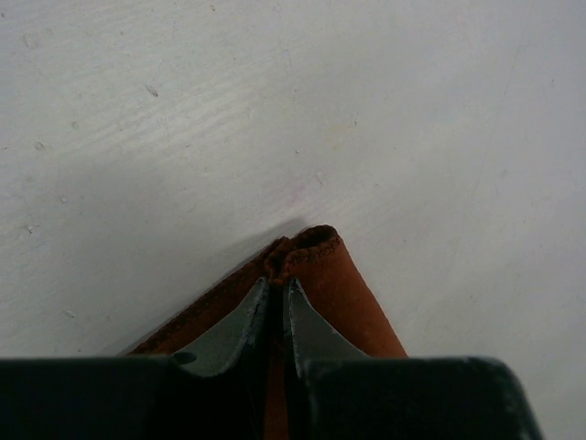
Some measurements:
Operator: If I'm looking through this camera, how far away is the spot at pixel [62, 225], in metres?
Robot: 0.128 metres
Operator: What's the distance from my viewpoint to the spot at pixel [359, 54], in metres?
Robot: 0.172 metres
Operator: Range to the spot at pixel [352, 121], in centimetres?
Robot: 17.4 centimetres
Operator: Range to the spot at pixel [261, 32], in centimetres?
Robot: 15.1 centimetres
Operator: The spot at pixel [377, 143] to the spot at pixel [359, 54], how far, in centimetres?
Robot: 4.4 centimetres
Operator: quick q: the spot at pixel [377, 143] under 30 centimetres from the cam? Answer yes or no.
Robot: yes
